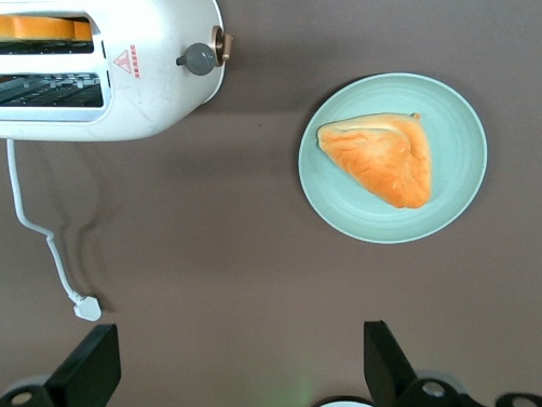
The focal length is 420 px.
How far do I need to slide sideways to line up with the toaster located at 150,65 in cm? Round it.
left: 8 centimeters
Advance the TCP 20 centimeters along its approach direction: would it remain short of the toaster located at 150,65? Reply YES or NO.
NO
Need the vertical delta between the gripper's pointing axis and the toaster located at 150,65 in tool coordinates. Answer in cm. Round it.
up: 12 centimeters
